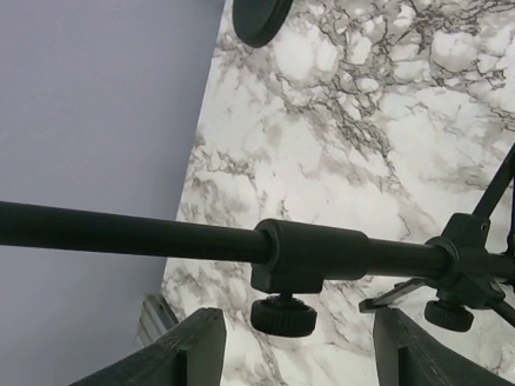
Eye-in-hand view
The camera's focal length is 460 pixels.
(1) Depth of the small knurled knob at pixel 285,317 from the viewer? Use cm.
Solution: 14.6
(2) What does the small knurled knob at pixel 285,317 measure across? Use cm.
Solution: 1.3
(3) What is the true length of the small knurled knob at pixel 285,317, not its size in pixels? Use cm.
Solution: 2.1
